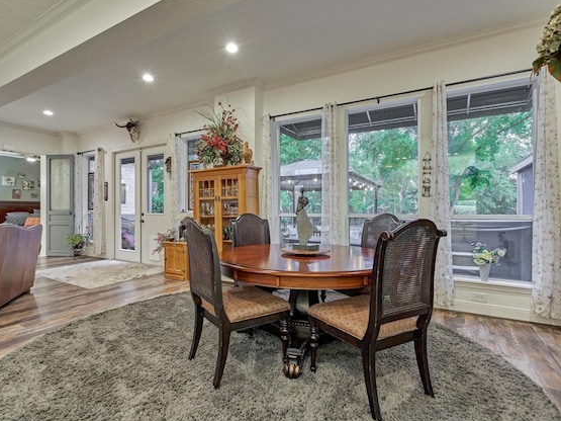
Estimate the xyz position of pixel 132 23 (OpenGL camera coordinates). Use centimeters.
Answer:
(-108, 137, -220)

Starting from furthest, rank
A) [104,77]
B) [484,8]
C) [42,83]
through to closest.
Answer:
[104,77]
[42,83]
[484,8]

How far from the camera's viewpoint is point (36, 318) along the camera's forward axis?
2853 millimetres

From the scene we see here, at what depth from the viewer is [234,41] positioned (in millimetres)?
3184

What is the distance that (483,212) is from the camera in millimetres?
3297

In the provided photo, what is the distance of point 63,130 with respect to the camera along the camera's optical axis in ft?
21.4

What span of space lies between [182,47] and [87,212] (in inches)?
204

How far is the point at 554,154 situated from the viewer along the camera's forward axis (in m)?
2.81

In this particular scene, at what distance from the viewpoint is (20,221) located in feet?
25.5

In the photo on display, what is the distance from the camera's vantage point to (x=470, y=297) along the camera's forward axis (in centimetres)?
321

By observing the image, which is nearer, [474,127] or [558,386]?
[558,386]

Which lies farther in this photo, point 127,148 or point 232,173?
point 127,148

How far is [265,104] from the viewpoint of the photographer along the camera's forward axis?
4374mm

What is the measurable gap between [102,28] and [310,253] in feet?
7.67

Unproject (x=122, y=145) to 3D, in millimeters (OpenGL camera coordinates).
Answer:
(-3175, 1310, -6011)

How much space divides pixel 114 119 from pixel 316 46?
4.44 meters

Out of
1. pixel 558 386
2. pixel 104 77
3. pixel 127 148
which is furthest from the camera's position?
pixel 127 148

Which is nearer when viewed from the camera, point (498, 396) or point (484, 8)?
point (498, 396)

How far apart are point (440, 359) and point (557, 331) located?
1464 millimetres

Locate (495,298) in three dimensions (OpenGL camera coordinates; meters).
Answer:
(2.16, -0.88, -3.12)

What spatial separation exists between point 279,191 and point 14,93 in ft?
11.4

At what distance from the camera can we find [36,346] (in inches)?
86.9

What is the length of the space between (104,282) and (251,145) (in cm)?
285
